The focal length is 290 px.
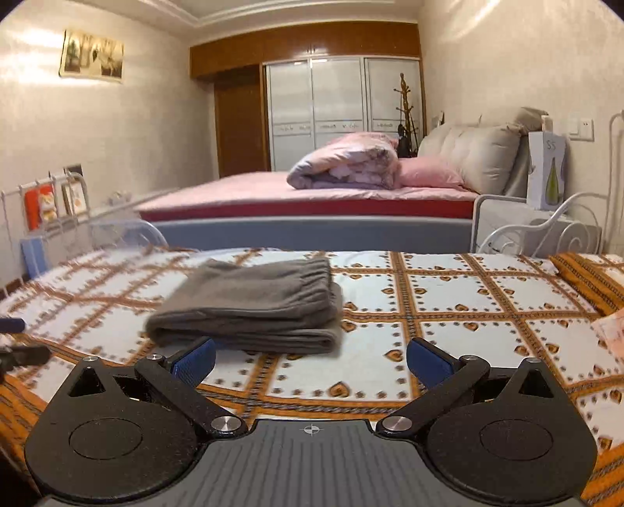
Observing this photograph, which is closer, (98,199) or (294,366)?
(294,366)

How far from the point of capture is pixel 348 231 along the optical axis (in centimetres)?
125.0

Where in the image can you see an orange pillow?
[589, 277]

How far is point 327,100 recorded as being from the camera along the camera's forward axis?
135.18 inches

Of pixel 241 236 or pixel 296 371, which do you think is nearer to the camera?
pixel 296 371

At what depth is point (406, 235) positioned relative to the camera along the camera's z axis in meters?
1.215

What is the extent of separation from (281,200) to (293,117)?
9.505 ft

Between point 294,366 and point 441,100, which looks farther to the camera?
point 441,100

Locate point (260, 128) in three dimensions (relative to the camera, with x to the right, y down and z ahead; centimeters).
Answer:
(-78.0, -208.8, 392.3)

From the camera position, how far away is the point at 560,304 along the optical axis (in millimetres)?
420

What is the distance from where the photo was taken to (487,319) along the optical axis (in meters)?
0.414

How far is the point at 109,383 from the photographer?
2.41 inches

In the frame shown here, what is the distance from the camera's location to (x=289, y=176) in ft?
4.683

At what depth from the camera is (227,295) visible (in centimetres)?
45.3

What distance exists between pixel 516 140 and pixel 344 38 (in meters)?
3.249

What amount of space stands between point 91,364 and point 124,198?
303.2 centimetres

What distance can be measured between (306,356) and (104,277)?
647 millimetres

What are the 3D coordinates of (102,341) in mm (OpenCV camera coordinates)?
(-362, 124, 394)

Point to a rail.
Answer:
[47,211]
